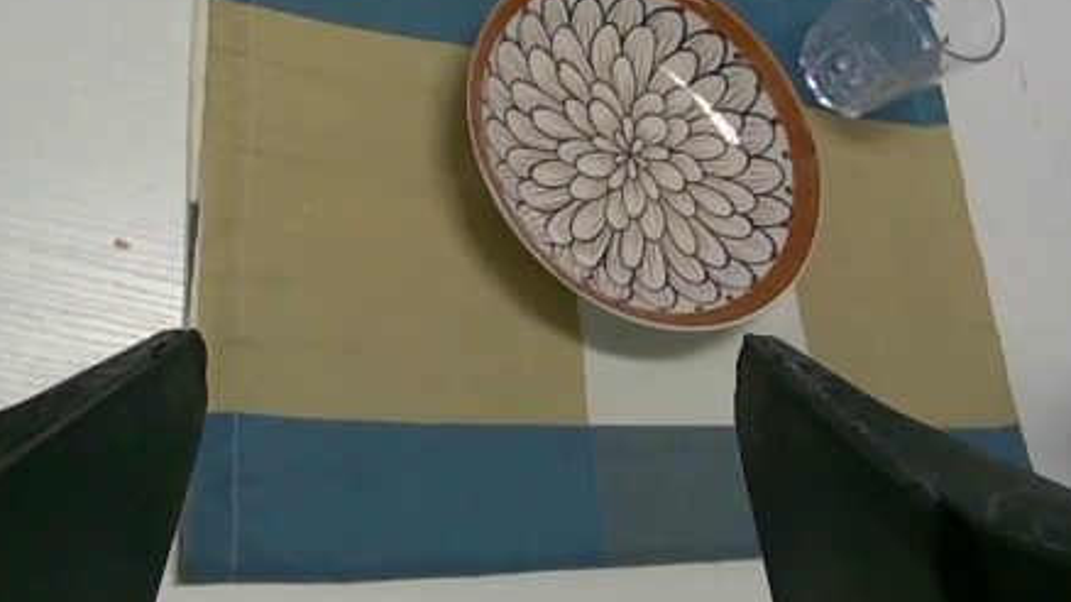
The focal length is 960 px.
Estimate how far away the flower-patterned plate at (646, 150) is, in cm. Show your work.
True span ≈ 20.6 cm
Opposite edges: (501, 1), (787, 287)
Span in the image = sqrt((787 - 501)^2 + (287 - 1)^2) = 404 px
Distance from the camera = focal length * true span / span in the image = 960 * 20.6 / 404 = 49.0 cm
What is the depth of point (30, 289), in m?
0.378
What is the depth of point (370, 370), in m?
0.420
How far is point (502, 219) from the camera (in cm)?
47.2
